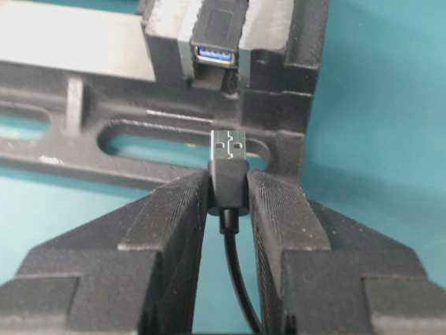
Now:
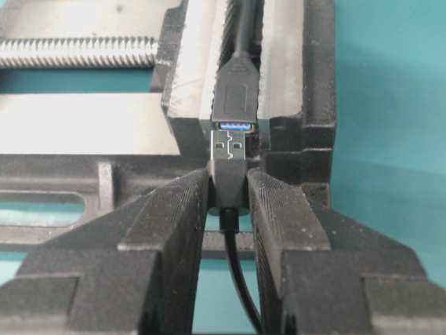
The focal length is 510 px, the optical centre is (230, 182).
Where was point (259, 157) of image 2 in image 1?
[236, 95]
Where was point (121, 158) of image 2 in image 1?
[93, 77]
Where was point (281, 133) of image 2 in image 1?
[261, 69]
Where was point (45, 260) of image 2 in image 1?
on the gripper
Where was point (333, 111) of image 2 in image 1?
[319, 54]
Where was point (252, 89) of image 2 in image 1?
[237, 18]
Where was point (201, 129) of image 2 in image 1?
[179, 52]
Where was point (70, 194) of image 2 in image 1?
[36, 110]
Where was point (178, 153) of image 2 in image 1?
[153, 79]
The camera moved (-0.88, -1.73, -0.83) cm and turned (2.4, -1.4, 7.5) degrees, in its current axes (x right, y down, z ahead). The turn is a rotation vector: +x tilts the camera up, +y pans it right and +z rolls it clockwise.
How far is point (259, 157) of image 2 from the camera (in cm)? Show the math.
Match in image 1: (236, 95)
Lens distortion: small
With the camera's turn undone = (236, 95) rotated by (-2.4, 1.4, -7.5) degrees = (238, 116)
Shift in y = 116 - 157 = -41 px
Pixels from centre = 116 - 182 = -66 px
Depth = (focal length × move down - pixels from centre × move ahead) / shift = (510 × (-1.73) - (-66) × (-0.83)) / (-41) = (-882.3 - 54.78) / (-41) = -937.08 / (-41) = 22.9 cm
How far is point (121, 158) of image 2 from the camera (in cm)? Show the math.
Match in image 1: (93, 77)
Lens distortion: small
With the camera's turn undone = (93, 77) rotated by (-2.4, 1.4, -7.5) degrees = (96, 117)
Shift in y = 117 - 158 = -41 px
Pixels from centre = 117 - 182 = -65 px
Depth = (focal length × move down - pixels from centre × move ahead) / shift = (510 × (-1.73) - (-65) × (-0.83)) / (-41) = (-882.3 - 53.95) / (-41) = -936.25 / (-41) = 22.8 cm
